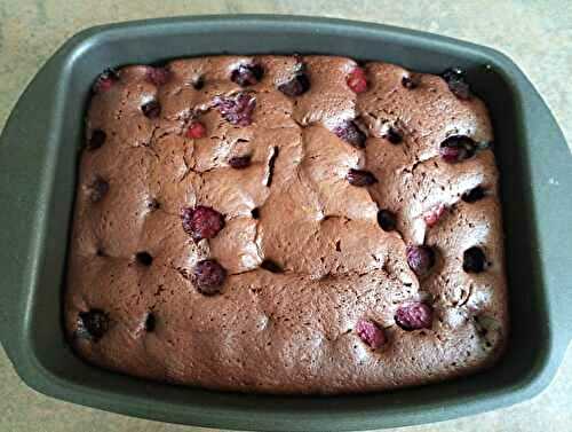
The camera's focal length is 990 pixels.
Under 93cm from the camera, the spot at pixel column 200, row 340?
Yes.
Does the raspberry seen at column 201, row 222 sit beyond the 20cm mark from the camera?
Yes.
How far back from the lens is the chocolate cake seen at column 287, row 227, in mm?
538mm.
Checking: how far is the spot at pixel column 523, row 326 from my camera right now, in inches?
20.8in.
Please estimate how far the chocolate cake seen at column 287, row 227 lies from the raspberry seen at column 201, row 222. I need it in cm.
4.7cm.
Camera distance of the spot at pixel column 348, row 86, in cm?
57.0cm.
